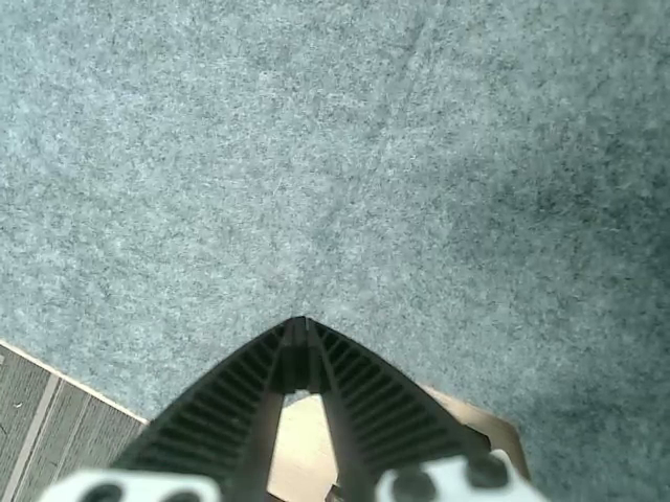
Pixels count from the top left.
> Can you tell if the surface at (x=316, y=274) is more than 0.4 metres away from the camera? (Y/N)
N
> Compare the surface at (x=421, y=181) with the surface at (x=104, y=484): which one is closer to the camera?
The surface at (x=104, y=484)
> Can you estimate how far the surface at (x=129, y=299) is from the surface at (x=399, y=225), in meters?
~0.151 metres
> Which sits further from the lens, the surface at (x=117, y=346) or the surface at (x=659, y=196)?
The surface at (x=117, y=346)
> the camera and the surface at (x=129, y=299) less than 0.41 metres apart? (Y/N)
Y
